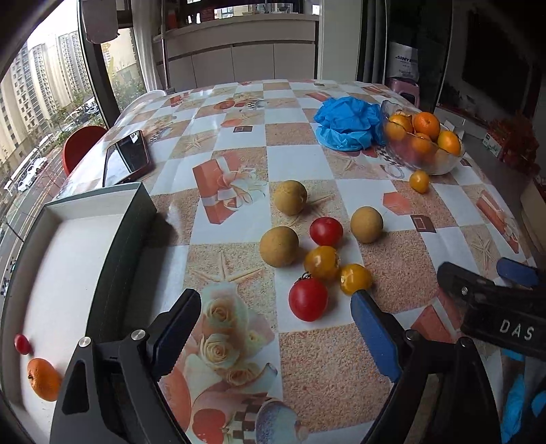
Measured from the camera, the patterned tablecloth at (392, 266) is 136mm away.
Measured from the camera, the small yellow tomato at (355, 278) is 116mm away.
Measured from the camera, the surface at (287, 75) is 1190mm away.
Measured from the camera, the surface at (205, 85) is 1190mm away.
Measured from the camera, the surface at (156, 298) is 126mm away.
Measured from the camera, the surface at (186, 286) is 132mm away.
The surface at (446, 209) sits 169mm from the camera.
